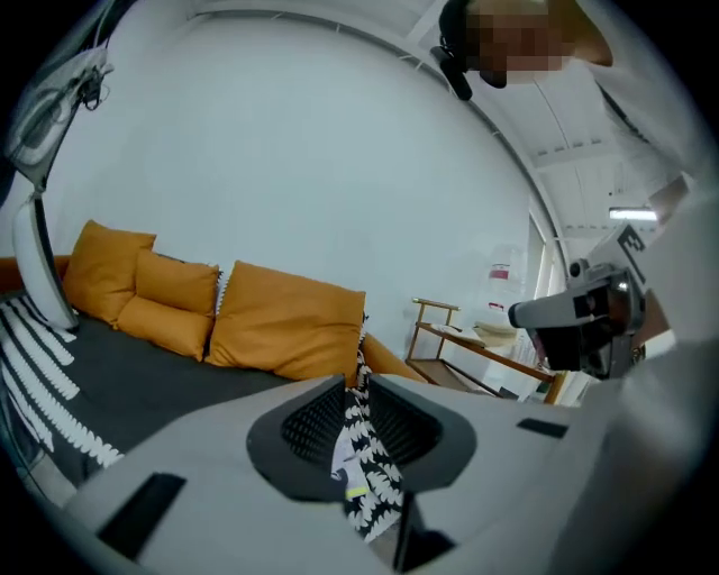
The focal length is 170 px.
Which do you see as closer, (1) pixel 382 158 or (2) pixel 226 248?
(2) pixel 226 248

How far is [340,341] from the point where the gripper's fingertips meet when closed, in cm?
50.0

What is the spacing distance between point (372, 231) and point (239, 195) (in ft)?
2.130

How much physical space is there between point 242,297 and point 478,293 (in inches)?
58.04

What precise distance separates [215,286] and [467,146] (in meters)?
1.950

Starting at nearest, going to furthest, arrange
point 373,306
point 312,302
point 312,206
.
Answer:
point 312,302, point 312,206, point 373,306

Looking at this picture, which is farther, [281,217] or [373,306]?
[373,306]

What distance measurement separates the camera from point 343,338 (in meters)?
0.595

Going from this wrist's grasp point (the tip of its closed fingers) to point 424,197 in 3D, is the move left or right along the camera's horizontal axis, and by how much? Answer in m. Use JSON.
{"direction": "right", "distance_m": 0.395}

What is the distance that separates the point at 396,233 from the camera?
2.904 ft

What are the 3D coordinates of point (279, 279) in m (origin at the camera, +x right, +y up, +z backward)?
(-0.285, 0.035, -0.577)

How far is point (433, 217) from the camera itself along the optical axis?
958mm

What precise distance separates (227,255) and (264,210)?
253mm

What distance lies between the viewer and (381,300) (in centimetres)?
90.8

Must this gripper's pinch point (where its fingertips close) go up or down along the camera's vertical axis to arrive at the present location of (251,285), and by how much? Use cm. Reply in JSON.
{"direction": "up", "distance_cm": 6.4}

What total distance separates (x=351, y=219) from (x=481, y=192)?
1.202 m

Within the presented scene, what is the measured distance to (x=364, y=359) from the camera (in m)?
0.664

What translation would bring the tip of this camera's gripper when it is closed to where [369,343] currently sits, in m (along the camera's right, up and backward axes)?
(0.041, -0.191, -0.626)

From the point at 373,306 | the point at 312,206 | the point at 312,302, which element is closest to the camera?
the point at 312,302

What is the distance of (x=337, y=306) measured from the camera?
2.069 ft

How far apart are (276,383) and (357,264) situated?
2.023 ft

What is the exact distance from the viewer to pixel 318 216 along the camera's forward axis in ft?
2.419

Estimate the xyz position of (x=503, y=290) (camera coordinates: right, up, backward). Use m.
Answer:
(1.009, -0.010, -0.958)

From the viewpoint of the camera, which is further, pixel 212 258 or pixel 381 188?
pixel 381 188

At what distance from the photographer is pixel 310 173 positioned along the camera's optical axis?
69.3cm

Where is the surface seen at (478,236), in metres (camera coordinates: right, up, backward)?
(0.929, 0.408, -1.120)

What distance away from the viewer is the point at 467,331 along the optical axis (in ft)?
1.932
